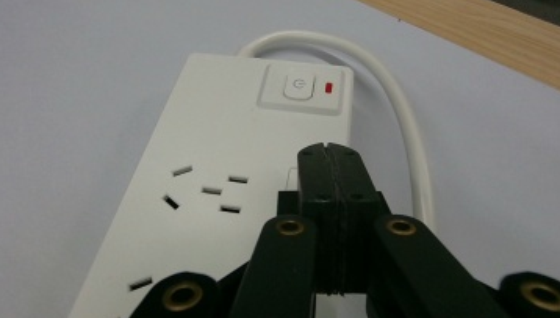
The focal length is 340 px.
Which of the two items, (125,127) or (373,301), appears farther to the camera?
(125,127)

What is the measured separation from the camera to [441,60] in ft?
0.658

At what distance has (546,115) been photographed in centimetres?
17.5

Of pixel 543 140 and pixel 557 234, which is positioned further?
pixel 543 140

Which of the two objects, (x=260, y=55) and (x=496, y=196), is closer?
(x=496, y=196)

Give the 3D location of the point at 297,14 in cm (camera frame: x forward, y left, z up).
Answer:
(23.0, -1.3, 9.9)

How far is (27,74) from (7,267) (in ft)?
0.402

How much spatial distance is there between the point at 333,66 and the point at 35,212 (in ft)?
0.510

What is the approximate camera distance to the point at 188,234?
12.6 cm

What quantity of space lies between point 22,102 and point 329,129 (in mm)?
177

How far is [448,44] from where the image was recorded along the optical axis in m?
0.207

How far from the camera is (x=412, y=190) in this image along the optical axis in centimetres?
15.1

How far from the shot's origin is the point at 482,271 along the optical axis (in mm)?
136

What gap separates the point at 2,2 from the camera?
0.834ft

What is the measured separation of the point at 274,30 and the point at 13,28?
17.8 centimetres

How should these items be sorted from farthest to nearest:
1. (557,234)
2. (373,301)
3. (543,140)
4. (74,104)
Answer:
(74,104), (543,140), (557,234), (373,301)

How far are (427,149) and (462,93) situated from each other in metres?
0.047

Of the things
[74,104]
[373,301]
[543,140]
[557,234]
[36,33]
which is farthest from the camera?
[36,33]

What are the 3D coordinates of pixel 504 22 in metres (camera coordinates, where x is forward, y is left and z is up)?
(0.249, -0.173, 0.105)

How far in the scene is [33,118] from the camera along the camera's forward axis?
192mm

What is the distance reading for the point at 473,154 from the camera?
0.165 meters

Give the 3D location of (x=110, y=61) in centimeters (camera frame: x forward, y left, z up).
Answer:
(21.4, 10.5, 6.1)

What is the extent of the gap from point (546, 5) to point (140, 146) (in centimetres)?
157.8
